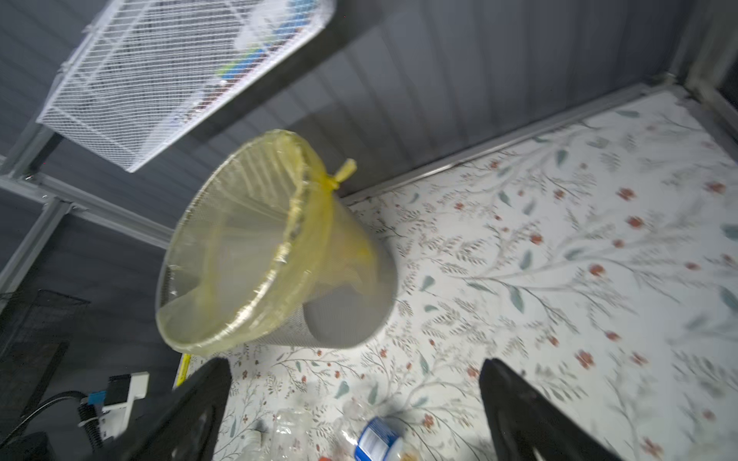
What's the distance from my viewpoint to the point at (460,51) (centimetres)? Around 37.4 cm
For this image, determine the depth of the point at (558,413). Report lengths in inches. Around 2.6 in
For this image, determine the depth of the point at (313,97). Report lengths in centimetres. Around 43.7 cm
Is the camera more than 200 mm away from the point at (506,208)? Yes
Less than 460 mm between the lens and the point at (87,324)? No
